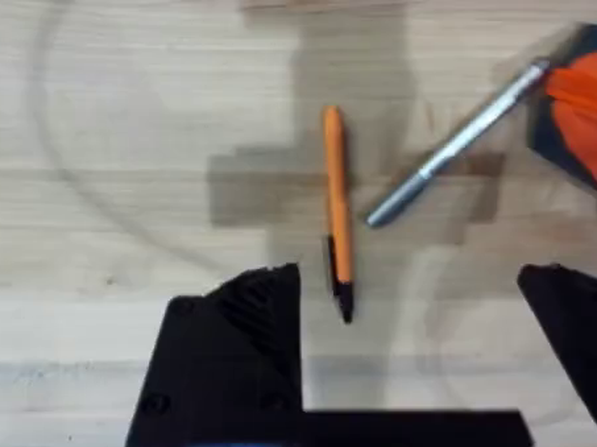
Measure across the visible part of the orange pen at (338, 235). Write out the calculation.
Physical span ≈ 14.5 cm
Opposite edges: (330, 106), (344, 320)
Apparent span = √((344 - 330)² + (320 - 106)²) = 214 px
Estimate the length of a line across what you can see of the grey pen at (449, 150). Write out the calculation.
Physical span ≈ 14.4 cm
Opposite edges: (371, 225), (547, 59)
Apparent span = √((547 - 371)² + (225 - 59)²) = 242 px
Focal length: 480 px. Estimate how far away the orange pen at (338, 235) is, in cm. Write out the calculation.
Distance = focal length · physical span / apparent span = 480 · 14.5 / 214 = 32.5 cm
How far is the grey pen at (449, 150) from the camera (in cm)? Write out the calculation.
Distance = focal length · physical span / apparent span = 480 · 14.4 / 242 = 28.6 cm
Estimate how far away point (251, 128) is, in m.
0.29
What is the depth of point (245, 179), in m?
0.30
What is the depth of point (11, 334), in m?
0.33
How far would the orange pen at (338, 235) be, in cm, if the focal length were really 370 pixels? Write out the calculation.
Distance = focal length · physical span / apparent span = 370 · 14.5 / 214 = 25.1 cm
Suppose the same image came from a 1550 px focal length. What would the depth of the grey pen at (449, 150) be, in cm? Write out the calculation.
Distance = focal length · physical span / apparent span = 1550 · 14.4 / 242 = 92.2 cm
